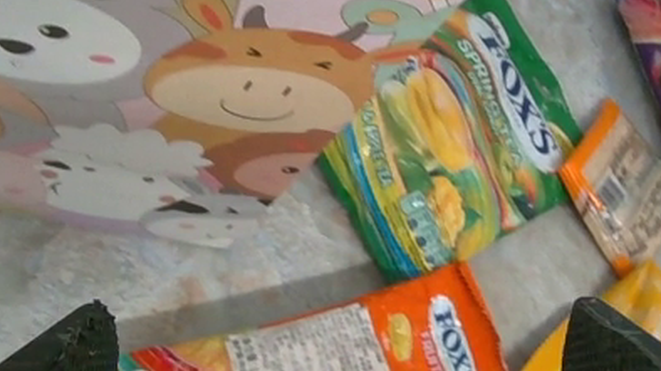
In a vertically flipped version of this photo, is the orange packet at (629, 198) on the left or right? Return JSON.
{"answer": "right"}
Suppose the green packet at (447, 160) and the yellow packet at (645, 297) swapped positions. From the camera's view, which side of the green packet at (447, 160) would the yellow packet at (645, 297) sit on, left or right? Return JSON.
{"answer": "left"}
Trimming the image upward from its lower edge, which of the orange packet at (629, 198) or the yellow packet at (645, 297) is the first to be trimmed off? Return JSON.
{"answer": "the yellow packet"}
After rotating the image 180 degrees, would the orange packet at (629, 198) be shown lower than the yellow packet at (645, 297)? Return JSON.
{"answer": "yes"}
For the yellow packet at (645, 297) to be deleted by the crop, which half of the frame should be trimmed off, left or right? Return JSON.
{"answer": "right"}
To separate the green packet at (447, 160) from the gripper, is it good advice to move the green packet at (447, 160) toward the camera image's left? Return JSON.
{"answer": "no"}
